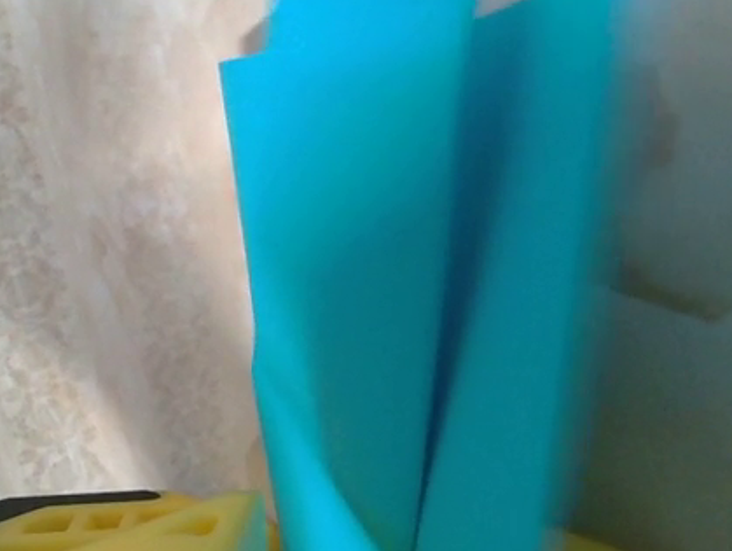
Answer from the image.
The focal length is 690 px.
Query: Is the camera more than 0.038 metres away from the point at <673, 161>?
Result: Yep.
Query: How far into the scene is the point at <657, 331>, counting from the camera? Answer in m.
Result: Roughly 0.070 metres.
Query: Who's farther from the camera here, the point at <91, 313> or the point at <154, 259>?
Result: The point at <91, 313> sits farther back.
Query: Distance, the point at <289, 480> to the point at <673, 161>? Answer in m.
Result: roughly 0.083 metres
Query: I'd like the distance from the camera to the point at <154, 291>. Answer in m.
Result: It's 0.170 metres away.
